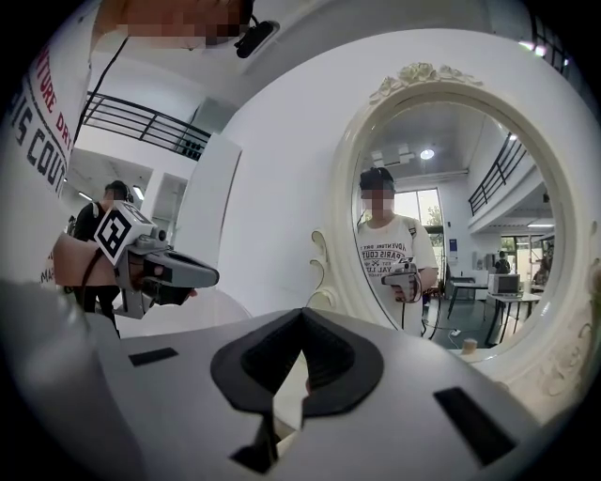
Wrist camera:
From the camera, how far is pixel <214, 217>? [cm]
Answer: 84.0
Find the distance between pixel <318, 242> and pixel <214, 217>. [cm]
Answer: 82.9
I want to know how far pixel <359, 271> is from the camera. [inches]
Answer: 9.3
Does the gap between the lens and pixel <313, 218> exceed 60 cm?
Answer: no
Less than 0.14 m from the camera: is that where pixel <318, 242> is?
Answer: no
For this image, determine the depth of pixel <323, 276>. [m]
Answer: 0.285
